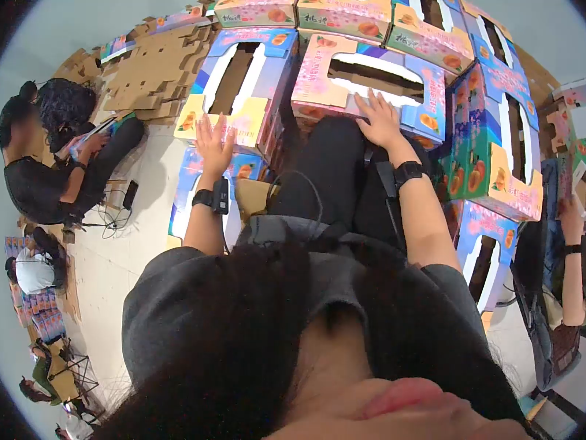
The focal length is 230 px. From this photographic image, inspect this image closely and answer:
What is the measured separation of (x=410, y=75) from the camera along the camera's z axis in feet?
1.444

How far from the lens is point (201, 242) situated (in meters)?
0.387

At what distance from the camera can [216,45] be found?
0.497 meters

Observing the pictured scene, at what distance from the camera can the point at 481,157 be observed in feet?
1.211

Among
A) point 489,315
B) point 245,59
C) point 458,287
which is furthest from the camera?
point 245,59

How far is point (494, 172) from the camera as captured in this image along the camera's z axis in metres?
0.333

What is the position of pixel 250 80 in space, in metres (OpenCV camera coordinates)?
(-0.115, -0.360, 0.495)

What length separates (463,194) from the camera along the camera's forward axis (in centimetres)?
44.5

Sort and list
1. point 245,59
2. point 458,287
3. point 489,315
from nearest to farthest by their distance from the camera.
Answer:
point 458,287 → point 489,315 → point 245,59

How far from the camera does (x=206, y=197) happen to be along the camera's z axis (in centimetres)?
44.1

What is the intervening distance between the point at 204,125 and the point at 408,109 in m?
0.505

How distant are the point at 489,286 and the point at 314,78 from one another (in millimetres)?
732

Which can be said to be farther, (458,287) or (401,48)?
(401,48)

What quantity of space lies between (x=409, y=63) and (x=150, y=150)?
125.5cm

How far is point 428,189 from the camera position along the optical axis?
33.4cm

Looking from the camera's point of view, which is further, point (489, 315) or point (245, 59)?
point (245, 59)

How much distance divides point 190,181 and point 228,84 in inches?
12.42

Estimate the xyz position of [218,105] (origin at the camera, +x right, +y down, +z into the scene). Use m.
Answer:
(-0.224, -0.337, 0.580)

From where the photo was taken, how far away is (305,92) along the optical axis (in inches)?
18.83

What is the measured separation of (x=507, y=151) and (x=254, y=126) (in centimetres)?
61.9

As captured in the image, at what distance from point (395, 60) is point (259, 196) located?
51.8 centimetres

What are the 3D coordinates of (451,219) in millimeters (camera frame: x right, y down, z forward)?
(410, 1, 479)
